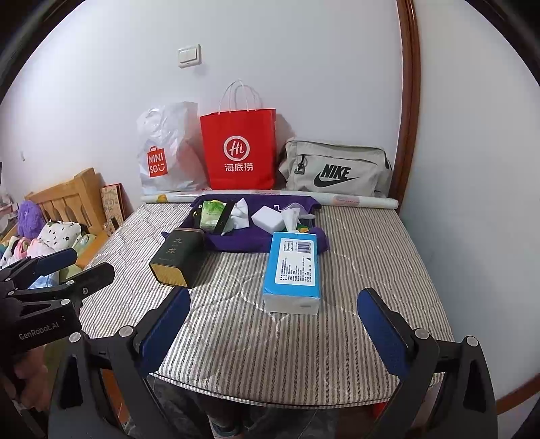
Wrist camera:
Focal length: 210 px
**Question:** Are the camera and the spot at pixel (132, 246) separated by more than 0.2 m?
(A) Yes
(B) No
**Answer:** (A) Yes

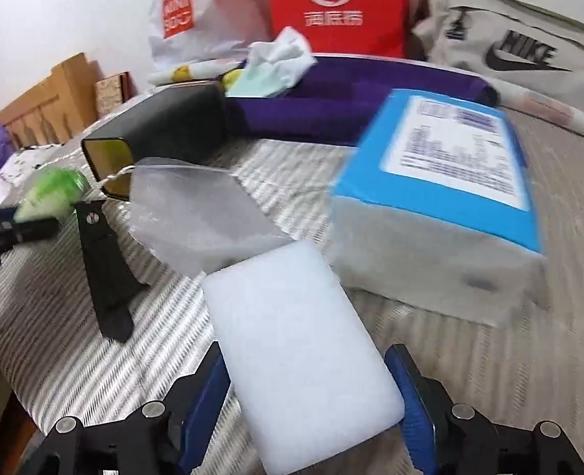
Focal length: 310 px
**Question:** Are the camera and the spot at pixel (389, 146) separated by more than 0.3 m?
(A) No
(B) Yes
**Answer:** (A) No

